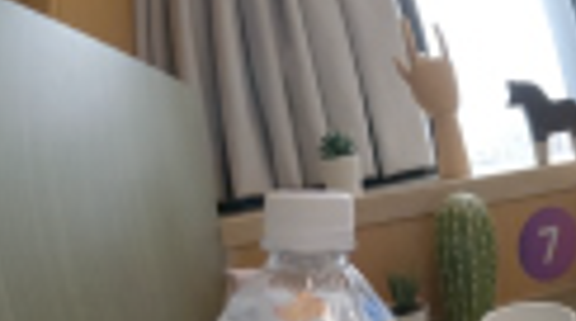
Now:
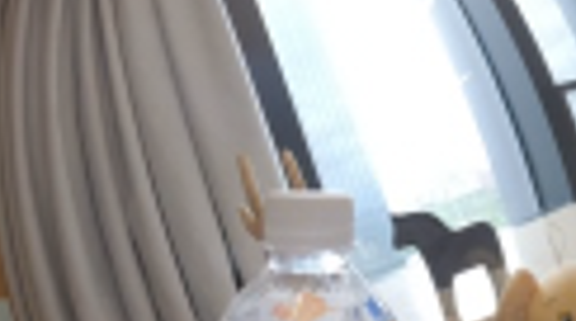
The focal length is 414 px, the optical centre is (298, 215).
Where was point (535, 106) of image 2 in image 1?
out of view
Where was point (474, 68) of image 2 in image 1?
[564, 12]
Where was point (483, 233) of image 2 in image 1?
[571, 109]
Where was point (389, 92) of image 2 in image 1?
[494, 14]
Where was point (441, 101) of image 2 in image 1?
[535, 32]
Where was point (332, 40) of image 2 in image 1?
out of view
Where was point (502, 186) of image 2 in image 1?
out of view
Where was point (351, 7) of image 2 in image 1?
out of view
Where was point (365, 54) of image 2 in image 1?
out of view
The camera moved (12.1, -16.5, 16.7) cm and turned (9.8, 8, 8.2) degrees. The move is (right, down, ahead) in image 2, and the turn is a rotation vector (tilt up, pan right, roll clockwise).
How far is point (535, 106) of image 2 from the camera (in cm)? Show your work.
In image 1: out of view, so can't triangulate
Estimated depth ≈ 102.8 cm
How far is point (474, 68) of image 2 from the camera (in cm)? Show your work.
In image 1: (564, 12)
Lens distortion: too large to triangulate
Estimated depth ≈ 115.3 cm
